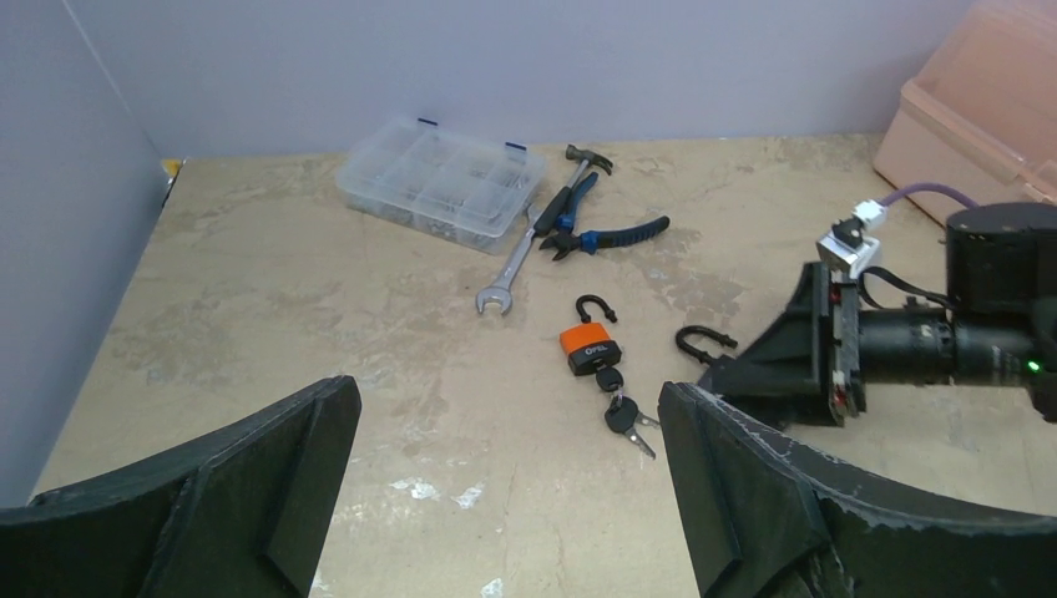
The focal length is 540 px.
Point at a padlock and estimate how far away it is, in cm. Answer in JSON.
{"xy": [592, 349], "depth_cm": 47.3}
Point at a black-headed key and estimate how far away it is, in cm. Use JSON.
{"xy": [626, 416], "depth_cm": 45.0}
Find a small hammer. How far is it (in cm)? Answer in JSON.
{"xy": [588, 158], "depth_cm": 66.9}
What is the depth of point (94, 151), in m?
0.53
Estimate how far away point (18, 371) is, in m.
0.42
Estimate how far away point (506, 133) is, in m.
0.69
